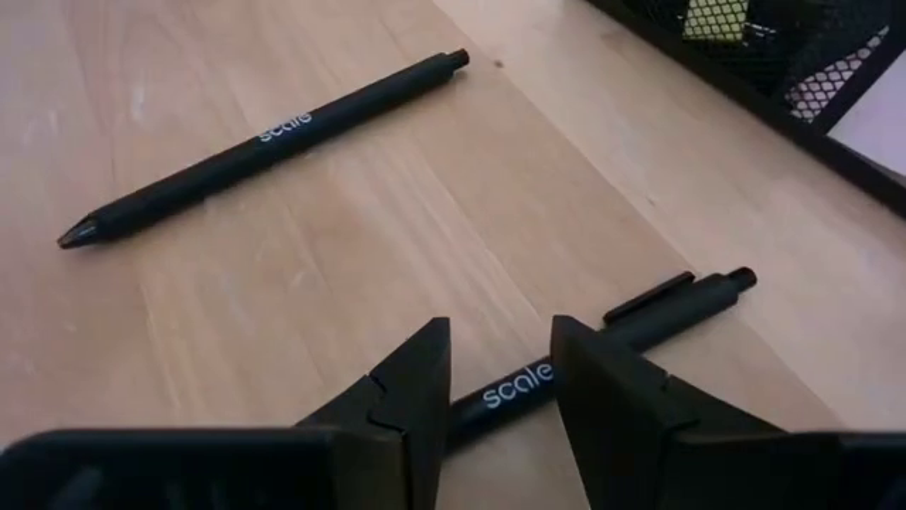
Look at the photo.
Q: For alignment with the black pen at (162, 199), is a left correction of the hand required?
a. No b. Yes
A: b. Yes
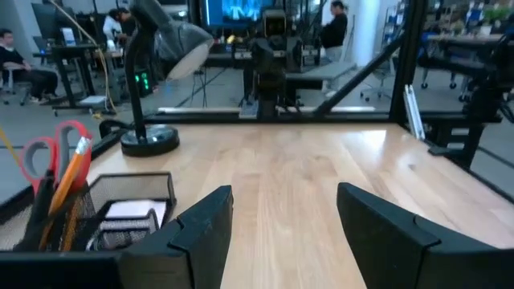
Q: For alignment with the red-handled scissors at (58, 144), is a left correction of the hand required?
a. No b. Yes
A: b. Yes
